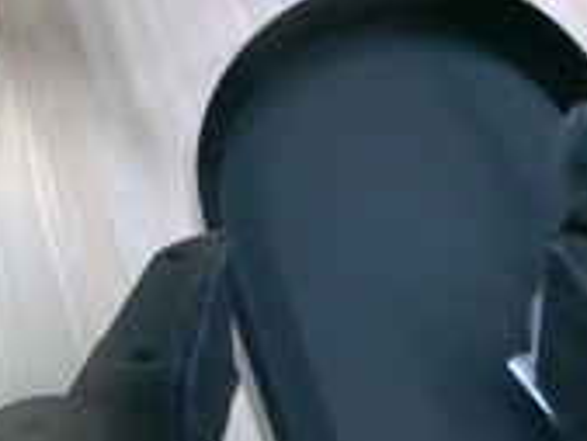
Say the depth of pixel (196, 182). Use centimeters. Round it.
31

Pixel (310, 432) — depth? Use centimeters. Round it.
26

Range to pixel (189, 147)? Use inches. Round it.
12

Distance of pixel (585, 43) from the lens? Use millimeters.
312

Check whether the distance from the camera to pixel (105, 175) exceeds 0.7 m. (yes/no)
No

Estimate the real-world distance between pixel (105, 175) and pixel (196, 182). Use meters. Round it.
0.04

